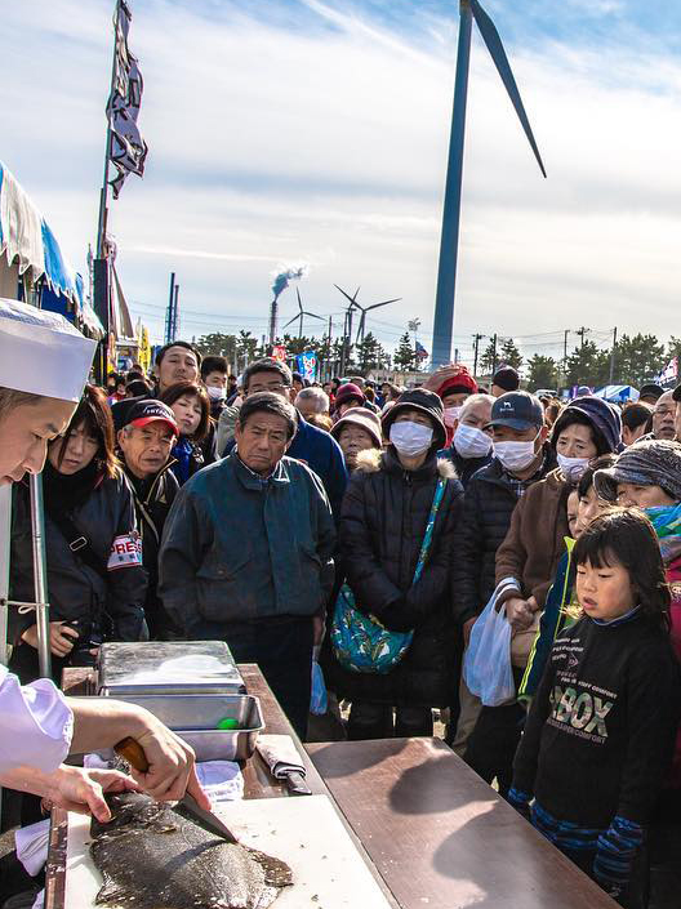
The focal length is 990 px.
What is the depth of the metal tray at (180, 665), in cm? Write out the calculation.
Opposite edges: (97, 669), (237, 666)
Real size ≈ 37.7 cm
Size in the image = √((237 − 97)² + (669 − 666)²) = 140 px
Distance from the camera = focal length × real size ÷ size in the image = 990 × 37.7 ÷ 140 = 266.6 cm
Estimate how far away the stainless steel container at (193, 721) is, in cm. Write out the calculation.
Opposite edges: (112, 698), (256, 698)
Real size ≈ 35.6 cm
Size in the image = 256 − 112 = 144 px
Distance from the camera = focal length × real size ÷ size in the image = 990 × 35.6 ÷ 144 = 244.8 cm
